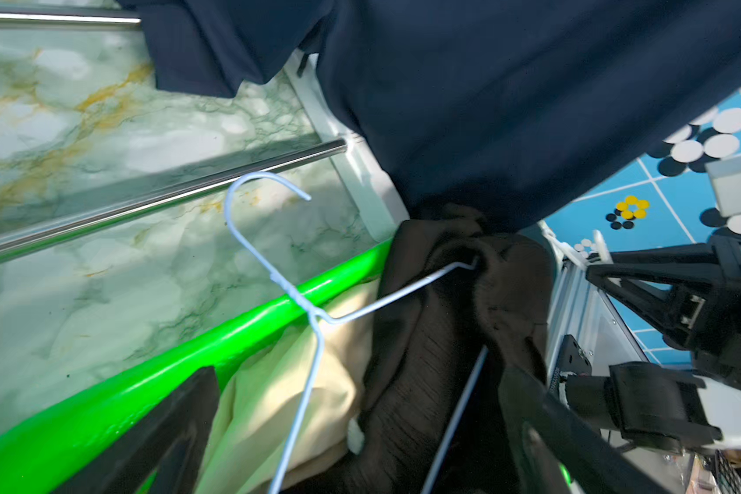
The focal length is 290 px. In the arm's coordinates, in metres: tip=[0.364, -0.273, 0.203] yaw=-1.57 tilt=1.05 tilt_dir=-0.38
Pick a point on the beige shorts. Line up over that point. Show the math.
Beige shorts: pixel (283, 391)
Spot straight below the gripper: (239, 378)
Error right in the image ~ 0.017 m
Error up in the image ~ -0.007 m
Image right, in the arm's axes = (cos(yaw), sin(yaw)) = (cos(-1.57), sin(-1.57)) = (0.001, -1.000)
Image up, in the arm's axes = (-sin(yaw), cos(yaw)) = (1.000, 0.001)
Move = error right * image right + error up * image up = 0.017 * (0.001, -1.000) + (-0.007) * (1.000, 0.001) = (-0.007, -0.017) m
Target = tip + move = (0.364, -0.273) + (-0.007, -0.017) = (0.357, -0.290) m
Distance to move = sqrt((-0.007)**2 + (-0.017)**2) = 0.018 m
Lined up before the move (within 0.02 m)? 0.018 < 0.02, so yes
